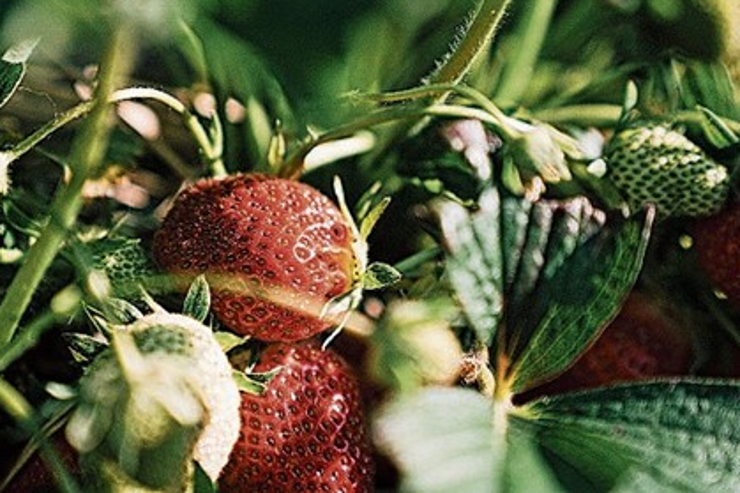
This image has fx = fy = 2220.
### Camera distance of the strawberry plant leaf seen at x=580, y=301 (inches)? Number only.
15.1

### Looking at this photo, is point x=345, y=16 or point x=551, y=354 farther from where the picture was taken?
point x=551, y=354

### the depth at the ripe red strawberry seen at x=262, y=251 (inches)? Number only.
14.6

